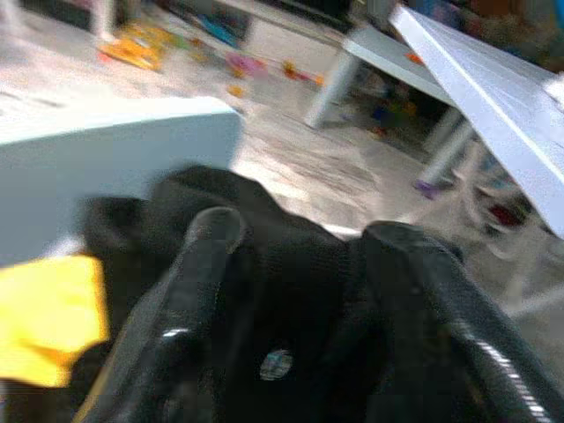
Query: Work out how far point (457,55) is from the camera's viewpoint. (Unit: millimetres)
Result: about 691 millimetres
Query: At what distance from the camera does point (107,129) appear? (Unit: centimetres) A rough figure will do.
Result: about 30 centimetres
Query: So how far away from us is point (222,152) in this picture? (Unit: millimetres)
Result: about 419 millimetres
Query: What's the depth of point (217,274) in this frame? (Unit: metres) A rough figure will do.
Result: about 0.07 metres
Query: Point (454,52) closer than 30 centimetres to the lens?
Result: no
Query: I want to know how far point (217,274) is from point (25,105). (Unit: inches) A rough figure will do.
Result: about 59 inches
